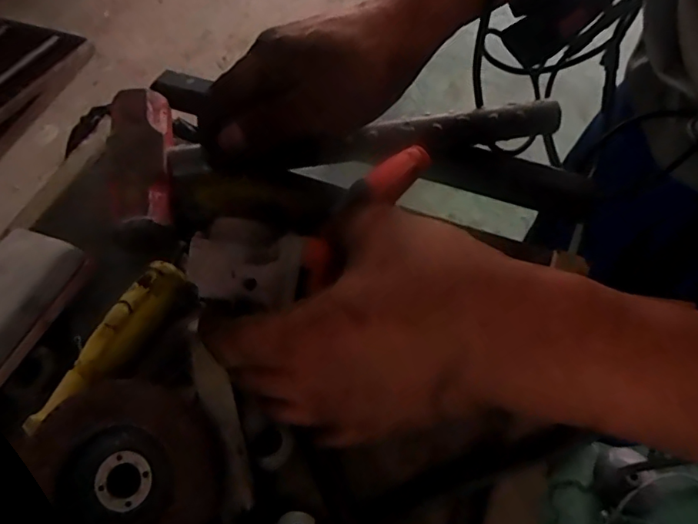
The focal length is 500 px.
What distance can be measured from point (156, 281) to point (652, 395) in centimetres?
25.5

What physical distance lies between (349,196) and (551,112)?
163mm

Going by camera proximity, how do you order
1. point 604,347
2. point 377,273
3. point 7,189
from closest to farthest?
point 604,347 → point 377,273 → point 7,189

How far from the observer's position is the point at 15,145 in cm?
152.6

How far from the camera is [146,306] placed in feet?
0.958

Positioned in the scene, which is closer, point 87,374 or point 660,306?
point 660,306

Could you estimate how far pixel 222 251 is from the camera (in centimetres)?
25.4

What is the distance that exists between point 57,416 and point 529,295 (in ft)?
0.757

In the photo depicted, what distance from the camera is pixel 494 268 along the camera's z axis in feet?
0.602

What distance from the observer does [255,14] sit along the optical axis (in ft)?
5.624

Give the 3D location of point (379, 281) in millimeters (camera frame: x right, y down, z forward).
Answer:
(11, 7, 190)

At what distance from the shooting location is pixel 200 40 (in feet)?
5.490

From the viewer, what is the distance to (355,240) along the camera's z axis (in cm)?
20.9

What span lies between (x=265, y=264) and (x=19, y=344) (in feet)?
0.515

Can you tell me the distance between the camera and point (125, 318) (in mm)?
285

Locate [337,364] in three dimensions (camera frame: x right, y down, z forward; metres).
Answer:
(-0.004, 0.039, 0.191)

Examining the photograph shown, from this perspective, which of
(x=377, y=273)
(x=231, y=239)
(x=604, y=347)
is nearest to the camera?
(x=604, y=347)

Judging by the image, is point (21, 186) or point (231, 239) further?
point (21, 186)

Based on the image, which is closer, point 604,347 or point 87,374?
point 604,347

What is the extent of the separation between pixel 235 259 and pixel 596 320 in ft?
0.537

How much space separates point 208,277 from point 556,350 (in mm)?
165

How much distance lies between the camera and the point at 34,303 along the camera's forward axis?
290mm

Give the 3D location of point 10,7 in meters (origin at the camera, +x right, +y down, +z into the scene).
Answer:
(-1.296, -0.973, 1.924)
